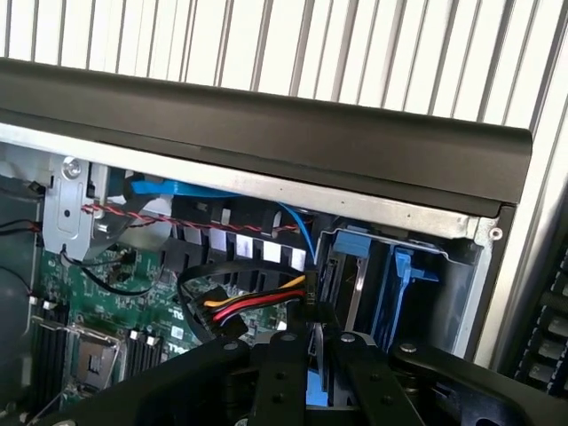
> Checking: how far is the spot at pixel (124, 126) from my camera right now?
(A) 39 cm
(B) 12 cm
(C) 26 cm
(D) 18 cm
(D) 18 cm
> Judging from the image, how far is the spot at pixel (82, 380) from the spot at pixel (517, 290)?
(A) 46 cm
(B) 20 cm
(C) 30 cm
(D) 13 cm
(A) 46 cm
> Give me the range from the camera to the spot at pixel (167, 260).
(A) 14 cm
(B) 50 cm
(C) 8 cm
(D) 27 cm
(D) 27 cm
